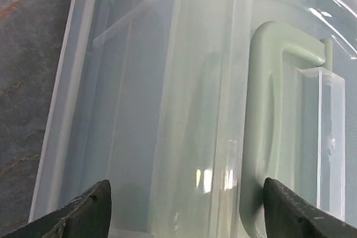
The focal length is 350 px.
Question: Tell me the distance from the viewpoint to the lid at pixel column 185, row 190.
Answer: Roughly 5.2 in

